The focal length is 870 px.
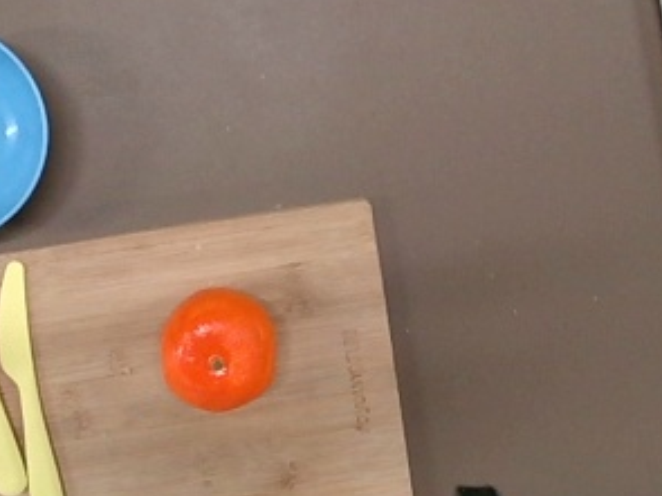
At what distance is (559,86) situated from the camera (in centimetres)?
59.1

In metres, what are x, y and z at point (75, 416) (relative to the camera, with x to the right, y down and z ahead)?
(-0.169, 0.111, 0.571)

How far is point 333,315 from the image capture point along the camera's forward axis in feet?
1.900

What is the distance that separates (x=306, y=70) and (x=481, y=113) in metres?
0.121

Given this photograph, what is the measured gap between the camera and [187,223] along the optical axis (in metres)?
0.573

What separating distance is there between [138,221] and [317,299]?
13.0 centimetres

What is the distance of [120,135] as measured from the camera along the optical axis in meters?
0.565

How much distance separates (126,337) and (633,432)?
0.351m

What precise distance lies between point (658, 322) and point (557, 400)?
8.7 cm

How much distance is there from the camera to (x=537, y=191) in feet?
1.963

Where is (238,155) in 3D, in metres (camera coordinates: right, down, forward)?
(-0.062, -0.062, 0.575)

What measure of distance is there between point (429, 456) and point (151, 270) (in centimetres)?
22.8

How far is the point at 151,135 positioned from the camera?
0.567 m

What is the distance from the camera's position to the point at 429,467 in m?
0.613

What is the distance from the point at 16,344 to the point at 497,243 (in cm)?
32.6

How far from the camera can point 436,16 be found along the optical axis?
0.577 metres

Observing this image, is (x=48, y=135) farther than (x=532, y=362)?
No

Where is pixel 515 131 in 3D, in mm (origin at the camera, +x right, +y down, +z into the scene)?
(122, -79, 592)

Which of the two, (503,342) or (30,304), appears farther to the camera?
(503,342)

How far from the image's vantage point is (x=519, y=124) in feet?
1.941
